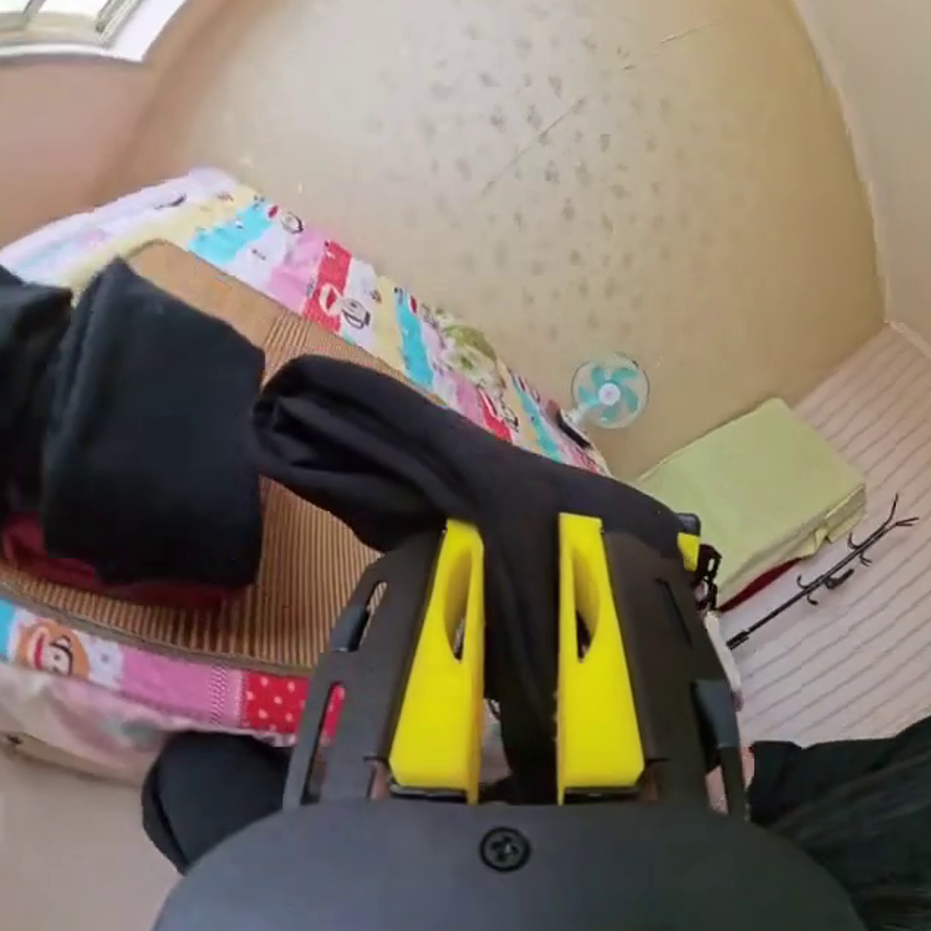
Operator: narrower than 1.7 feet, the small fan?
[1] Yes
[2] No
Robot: 1
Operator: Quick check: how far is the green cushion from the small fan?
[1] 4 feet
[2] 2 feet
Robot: 1
